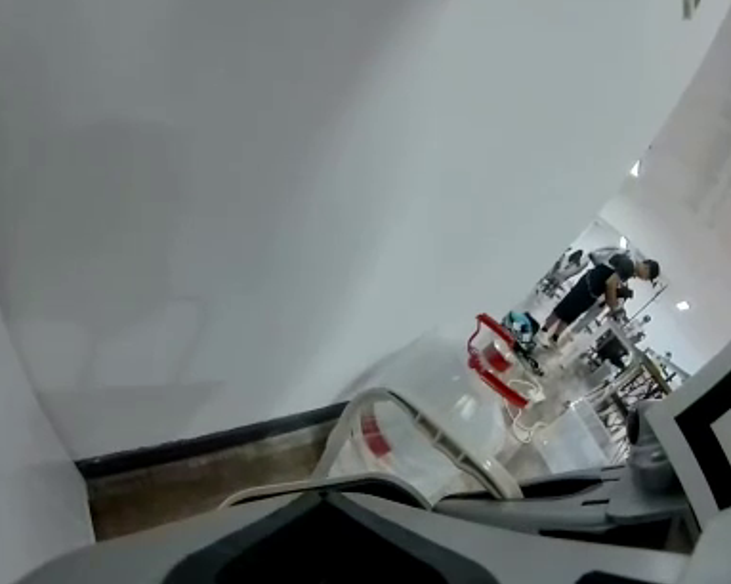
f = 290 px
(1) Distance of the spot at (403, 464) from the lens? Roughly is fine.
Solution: 21 inches.
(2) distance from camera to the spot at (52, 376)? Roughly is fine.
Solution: 8 inches.
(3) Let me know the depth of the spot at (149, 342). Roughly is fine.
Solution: 11 inches.
